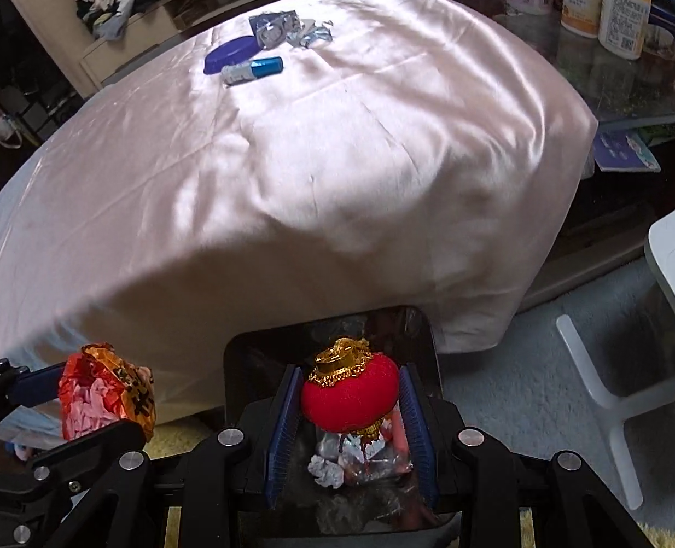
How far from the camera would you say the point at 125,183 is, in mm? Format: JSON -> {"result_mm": 234}
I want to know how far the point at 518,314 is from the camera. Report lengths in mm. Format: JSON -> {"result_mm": 482}
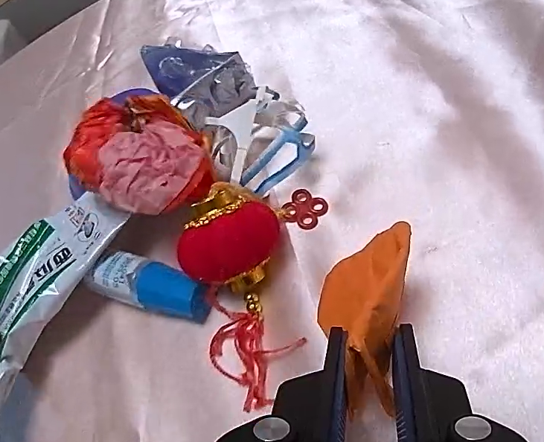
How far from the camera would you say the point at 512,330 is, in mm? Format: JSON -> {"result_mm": 122}
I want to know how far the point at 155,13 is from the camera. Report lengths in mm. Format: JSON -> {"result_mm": 326}
